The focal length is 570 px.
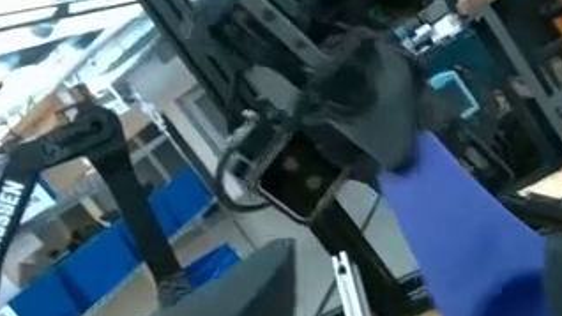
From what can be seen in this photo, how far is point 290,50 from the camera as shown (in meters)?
0.278

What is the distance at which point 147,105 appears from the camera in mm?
4073

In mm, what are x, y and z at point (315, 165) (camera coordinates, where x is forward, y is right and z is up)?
(326, 21, -4)

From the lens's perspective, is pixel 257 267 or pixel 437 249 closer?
pixel 257 267

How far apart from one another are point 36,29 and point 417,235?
4.272m

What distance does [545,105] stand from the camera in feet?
7.923

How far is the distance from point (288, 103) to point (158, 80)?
429.8cm

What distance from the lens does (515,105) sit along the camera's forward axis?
95.58 inches

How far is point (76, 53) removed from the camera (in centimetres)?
432.4

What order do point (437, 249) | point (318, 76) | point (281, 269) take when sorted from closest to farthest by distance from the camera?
1. point (281, 269)
2. point (437, 249)
3. point (318, 76)

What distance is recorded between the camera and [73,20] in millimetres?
4171

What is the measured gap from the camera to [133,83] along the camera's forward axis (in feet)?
14.309

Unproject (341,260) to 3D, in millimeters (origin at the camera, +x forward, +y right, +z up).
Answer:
(613, 68, -111)

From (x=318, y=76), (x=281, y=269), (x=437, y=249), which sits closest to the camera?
(x=281, y=269)

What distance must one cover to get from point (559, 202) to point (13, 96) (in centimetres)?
405.3

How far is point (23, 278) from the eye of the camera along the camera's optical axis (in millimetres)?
3160

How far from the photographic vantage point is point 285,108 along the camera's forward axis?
287 mm

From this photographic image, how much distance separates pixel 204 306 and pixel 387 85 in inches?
7.47

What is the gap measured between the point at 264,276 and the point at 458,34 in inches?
97.37

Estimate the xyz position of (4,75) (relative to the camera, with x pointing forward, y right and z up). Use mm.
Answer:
(4055, -1803, 549)

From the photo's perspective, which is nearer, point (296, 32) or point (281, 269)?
point (281, 269)

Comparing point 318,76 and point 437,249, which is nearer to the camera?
point 437,249

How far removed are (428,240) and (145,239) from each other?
1.901ft
